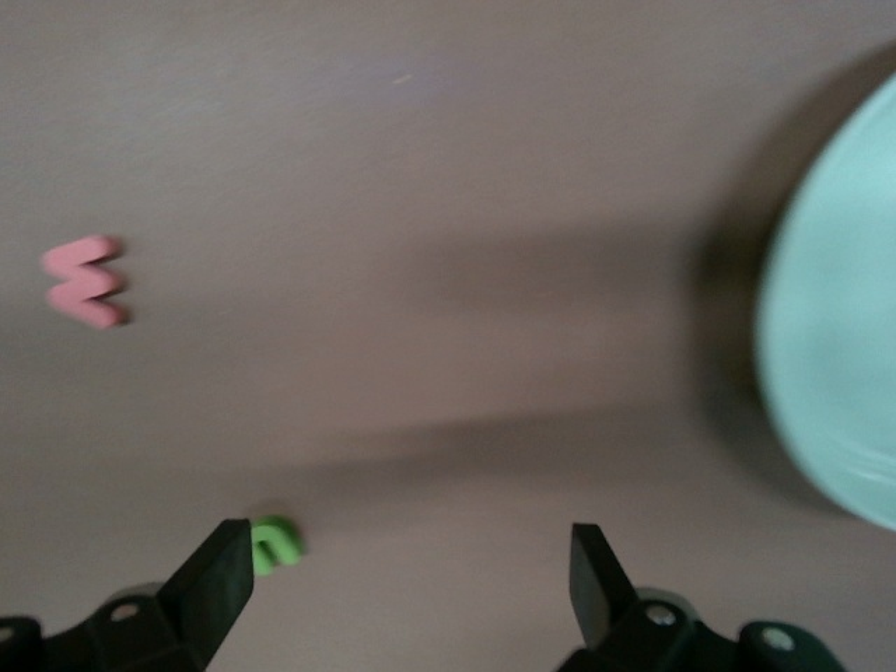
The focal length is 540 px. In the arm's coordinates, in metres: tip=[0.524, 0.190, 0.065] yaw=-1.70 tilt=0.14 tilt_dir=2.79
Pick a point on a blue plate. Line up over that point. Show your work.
Blue plate: at (826, 339)
Going straight down, the gripper lands at: (429, 435)
Offset right in the picture ≈ 0.157 m
Offset up in the picture ≈ 0.044 m
Picture right, in the arm's axes = (cos(yaw), sin(yaw)) = (cos(-1.70), sin(-1.70)) = (-0.129, -0.992)
Picture up, in the arm's axes = (-sin(yaw), cos(yaw)) = (0.992, -0.129)
Move = offset right × picture right + offset up × picture up = 0.157 × (-0.129, -0.992) + 0.044 × (0.992, -0.129) = (0.023, -0.161) m
Target = tip + move = (0.524, 0.190) + (0.023, -0.161) = (0.547, 0.029) m
Length of the move = √(0.023² + (-0.161)²) = 0.163 m
Lined up before moving (within 0.02 m)? 0.163 ≥ 0.02, so no
